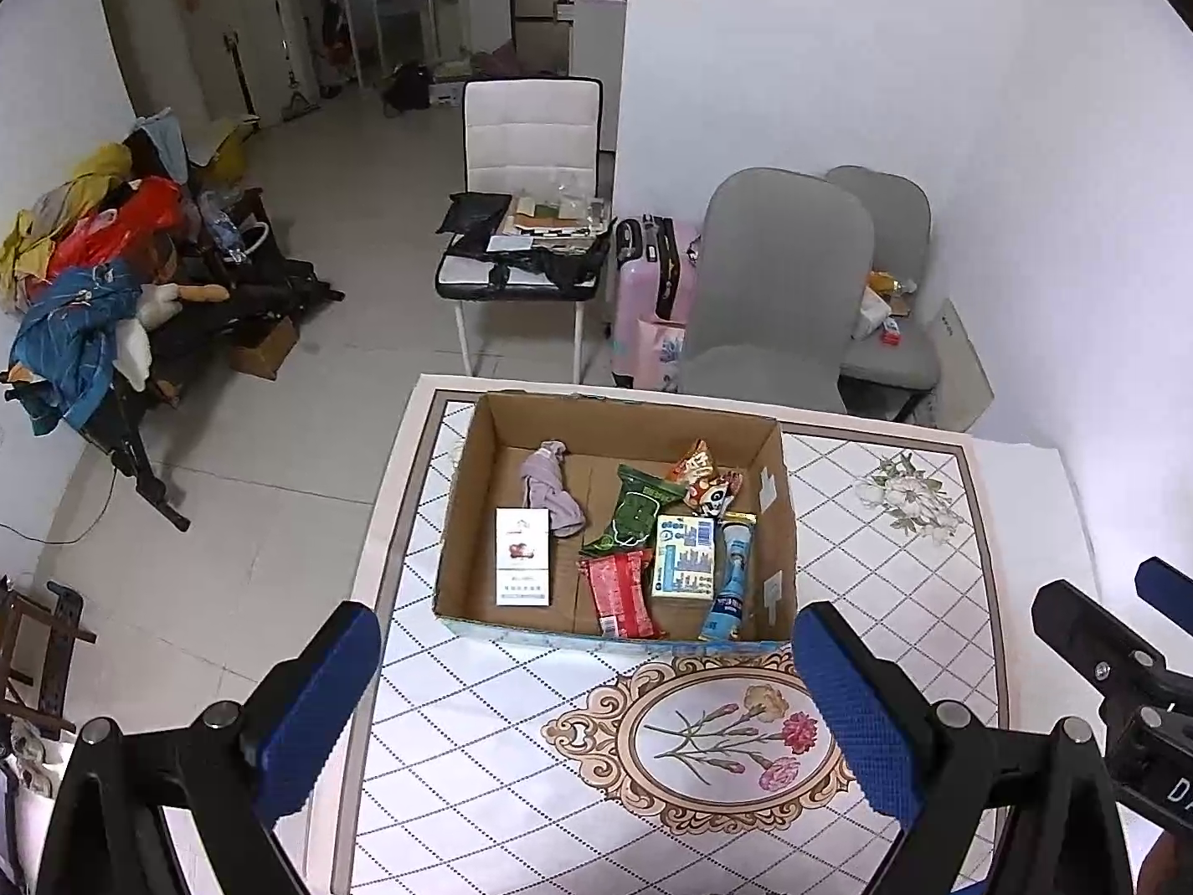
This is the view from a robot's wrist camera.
> What's the z-distance of the table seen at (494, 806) from the camera?
17 inches or so.
> What's the z-distance of the tabletop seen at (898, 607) from the camera?
21 inches or so.
> What's the z-distance of the white packet from the camera?
21 inches or so.
> What's the z-distance of the cardboard box from the camera?
20 inches or so.
